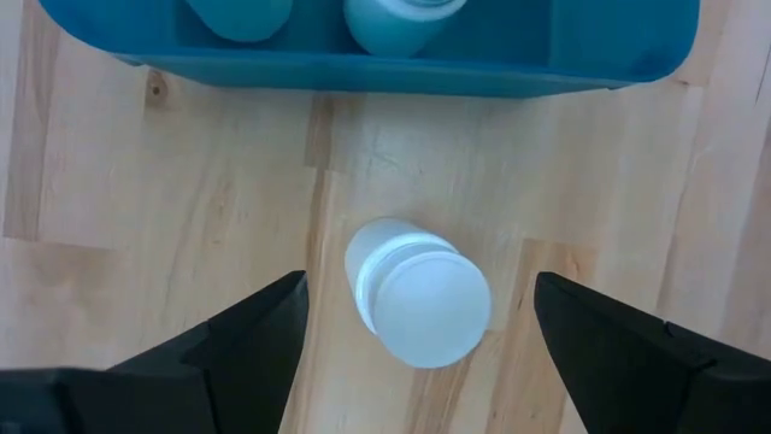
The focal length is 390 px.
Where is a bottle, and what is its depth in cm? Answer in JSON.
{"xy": [245, 19], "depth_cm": 14.8}
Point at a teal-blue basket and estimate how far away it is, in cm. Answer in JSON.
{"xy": [521, 48], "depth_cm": 20.0}
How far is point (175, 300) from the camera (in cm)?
17.9
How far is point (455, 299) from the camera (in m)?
0.127
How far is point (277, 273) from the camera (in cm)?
18.7
